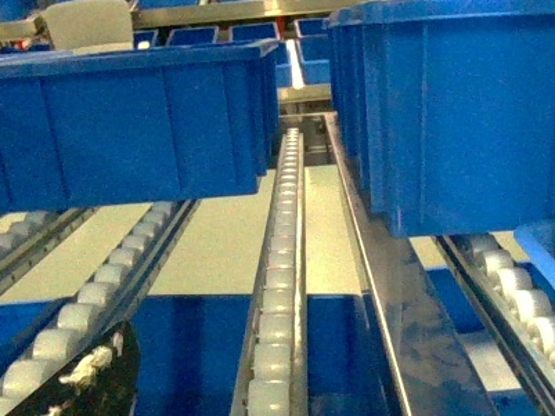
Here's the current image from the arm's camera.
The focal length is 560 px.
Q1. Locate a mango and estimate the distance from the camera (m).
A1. Not in view

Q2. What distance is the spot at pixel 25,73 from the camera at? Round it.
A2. 0.62m

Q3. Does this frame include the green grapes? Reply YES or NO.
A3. NO

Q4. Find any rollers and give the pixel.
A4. 270,382

